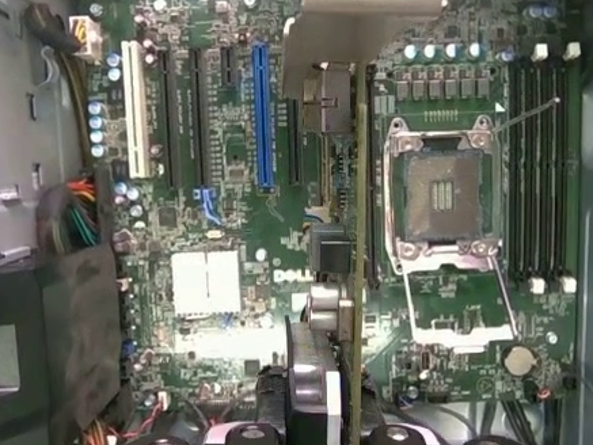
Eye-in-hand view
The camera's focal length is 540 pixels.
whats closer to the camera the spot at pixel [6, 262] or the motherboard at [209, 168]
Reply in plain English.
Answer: Comparing the spot at pixel [6, 262] and the motherboard at [209, 168], the smaller distance from the camera belongs to the spot at pixel [6, 262].
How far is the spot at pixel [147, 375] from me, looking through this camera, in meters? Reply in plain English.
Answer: The spot at pixel [147, 375] is at a depth of 0.367 m.
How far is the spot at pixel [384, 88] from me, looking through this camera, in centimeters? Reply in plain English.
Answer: Looking through the camera, the spot at pixel [384, 88] is about 34.7 cm away.
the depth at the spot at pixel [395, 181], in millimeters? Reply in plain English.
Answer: From the lens, the spot at pixel [395, 181] is about 352 mm away.
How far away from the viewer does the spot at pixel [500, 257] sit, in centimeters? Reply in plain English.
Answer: The spot at pixel [500, 257] lies at roughly 35.6 cm from the camera.
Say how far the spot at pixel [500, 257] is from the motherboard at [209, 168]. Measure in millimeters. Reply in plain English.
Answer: The direct distance between the spot at pixel [500, 257] and the motherboard at [209, 168] works out to 201 mm.
